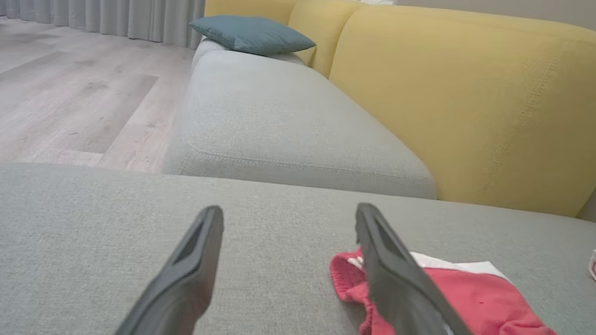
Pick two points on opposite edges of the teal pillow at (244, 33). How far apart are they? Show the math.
Physical size ≈ 61.8 cm
Edges: (193, 27), (314, 42)
Size in pixels = √((314 − 193)² + (42 − 27)²) = 122 px
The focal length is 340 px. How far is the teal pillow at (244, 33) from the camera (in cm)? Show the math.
Depth = focal length × physical size / size in pixels = 340 × 61.8 / 122 = 172.2 cm
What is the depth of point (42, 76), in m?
1.766
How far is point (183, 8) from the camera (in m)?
3.266
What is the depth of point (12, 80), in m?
1.633
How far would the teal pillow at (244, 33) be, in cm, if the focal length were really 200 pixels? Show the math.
Depth = focal length × physical size / size in pixels = 200 × 61.8 / 122 = 101.3 cm
